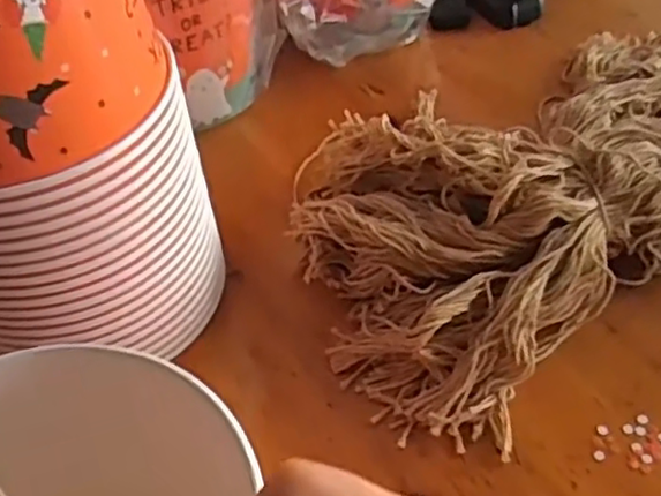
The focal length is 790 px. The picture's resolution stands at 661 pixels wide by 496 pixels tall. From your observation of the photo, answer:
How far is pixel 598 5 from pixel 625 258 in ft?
1.423

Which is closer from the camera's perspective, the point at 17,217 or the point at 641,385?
the point at 17,217

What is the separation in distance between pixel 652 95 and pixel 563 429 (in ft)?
0.790

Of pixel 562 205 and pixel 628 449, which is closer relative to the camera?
pixel 628 449

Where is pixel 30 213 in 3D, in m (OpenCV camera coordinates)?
(-0.143, -0.016, 0.380)

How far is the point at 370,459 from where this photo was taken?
0.415 metres

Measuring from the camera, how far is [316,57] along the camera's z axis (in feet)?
2.138

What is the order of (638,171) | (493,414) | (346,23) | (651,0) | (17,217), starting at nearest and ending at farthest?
1. (17,217)
2. (493,414)
3. (638,171)
4. (346,23)
5. (651,0)

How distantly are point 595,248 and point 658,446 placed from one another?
11.7 centimetres

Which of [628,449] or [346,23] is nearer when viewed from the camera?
[628,449]

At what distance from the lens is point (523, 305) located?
1.415ft

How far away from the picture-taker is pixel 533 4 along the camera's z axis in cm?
69.0

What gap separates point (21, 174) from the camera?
0.348 metres

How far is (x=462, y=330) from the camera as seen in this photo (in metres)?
0.445

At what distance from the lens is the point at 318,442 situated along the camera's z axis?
424 millimetres

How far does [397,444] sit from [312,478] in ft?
0.743

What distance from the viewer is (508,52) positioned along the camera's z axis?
2.190 ft

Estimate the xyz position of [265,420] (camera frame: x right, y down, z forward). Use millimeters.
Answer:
(-36, 95, 436)

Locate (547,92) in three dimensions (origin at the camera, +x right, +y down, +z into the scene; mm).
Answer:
(170, -122, 618)

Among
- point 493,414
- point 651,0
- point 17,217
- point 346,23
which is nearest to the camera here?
point 17,217

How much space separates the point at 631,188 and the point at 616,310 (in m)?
0.074

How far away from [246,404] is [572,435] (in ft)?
0.585

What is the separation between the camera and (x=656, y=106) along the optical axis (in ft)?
1.707
